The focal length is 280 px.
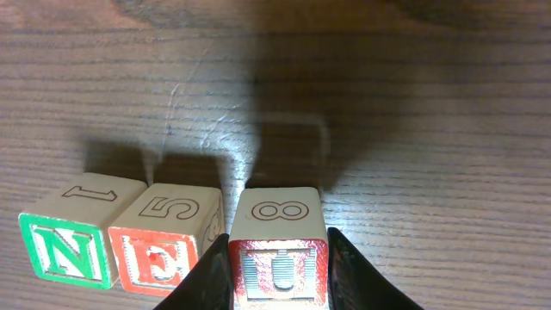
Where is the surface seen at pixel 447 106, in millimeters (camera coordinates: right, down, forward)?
(58, -16, 93)

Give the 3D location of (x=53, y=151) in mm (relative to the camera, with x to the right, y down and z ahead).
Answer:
(-92, -1, 117)

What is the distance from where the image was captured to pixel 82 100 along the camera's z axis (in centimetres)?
10.6

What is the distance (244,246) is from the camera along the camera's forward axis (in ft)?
0.28

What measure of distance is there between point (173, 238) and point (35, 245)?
52 millimetres

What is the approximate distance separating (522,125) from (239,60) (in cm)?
9.7

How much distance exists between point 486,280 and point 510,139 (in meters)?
0.06

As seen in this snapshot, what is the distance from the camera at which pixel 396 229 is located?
0.370ft

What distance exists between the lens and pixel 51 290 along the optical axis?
0.15m

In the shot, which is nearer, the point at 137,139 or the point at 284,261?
the point at 284,261

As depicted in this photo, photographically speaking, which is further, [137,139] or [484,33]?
[137,139]

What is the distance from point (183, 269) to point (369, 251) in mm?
75

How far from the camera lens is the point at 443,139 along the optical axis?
97mm

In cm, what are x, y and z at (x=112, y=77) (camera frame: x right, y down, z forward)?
(-5.9, -2.8, 10.1)

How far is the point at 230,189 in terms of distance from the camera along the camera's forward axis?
11.4 centimetres

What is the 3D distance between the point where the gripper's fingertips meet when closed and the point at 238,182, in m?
0.03

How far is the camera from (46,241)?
0.10 meters

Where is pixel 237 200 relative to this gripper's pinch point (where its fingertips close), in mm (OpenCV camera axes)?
(-15, -16, 21)

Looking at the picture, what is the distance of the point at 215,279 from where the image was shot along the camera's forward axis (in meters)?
0.07

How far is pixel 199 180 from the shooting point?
11.4 centimetres

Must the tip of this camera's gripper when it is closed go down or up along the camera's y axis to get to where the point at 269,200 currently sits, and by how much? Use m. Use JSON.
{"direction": "up", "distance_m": 0.018}

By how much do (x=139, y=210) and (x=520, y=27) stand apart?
0.13 metres

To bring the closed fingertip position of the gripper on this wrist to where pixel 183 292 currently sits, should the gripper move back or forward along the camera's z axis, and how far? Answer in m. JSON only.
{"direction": "back", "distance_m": 0.034}

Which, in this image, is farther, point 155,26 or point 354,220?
point 354,220
